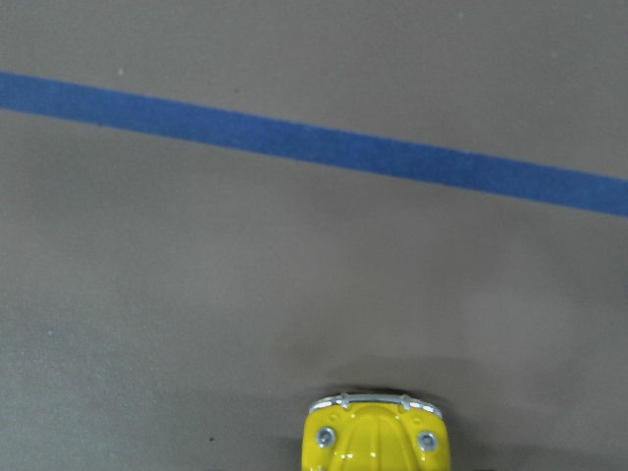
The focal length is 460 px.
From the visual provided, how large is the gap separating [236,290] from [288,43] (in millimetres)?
76

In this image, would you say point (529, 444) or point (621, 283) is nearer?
point (621, 283)

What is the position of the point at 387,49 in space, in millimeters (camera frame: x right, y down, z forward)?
(18, -47, 113)

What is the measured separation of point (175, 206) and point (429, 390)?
0.105 metres

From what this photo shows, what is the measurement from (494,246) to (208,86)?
0.092 m

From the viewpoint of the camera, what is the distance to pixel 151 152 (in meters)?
0.129

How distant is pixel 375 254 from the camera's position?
5.42 inches

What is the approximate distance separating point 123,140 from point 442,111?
0.287 feet

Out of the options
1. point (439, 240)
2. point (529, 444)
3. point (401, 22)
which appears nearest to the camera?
point (401, 22)

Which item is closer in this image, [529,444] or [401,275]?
[401,275]

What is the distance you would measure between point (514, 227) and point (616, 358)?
0.202ft

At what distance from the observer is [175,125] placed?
0.125 metres

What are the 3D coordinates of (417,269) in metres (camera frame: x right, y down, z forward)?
(0.032, 0.010, 0.139)

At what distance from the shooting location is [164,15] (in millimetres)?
113

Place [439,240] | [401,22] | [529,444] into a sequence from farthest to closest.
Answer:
[529,444] → [439,240] → [401,22]

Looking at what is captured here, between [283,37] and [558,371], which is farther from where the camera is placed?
[558,371]

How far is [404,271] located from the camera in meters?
0.140

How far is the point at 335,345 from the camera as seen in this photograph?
0.502 ft

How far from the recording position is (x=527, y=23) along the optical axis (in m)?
0.108

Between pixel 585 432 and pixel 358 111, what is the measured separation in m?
0.140

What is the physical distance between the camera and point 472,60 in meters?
0.113

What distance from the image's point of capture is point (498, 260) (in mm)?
136

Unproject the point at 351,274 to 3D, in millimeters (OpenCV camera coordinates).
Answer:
(12, 11, 141)
